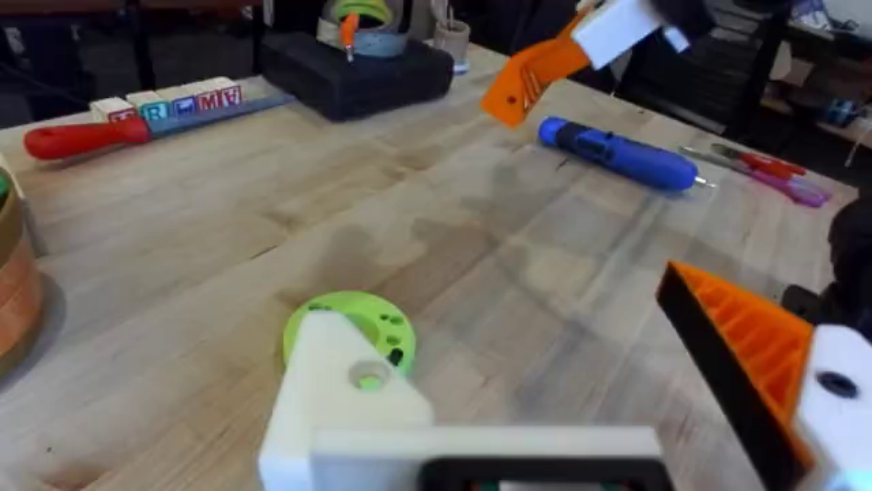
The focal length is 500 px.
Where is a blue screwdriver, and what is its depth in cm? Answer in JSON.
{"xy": [649, 164], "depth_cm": 62.2}
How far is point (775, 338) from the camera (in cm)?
12.4
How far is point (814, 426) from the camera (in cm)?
10.0
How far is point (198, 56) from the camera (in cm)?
280.2
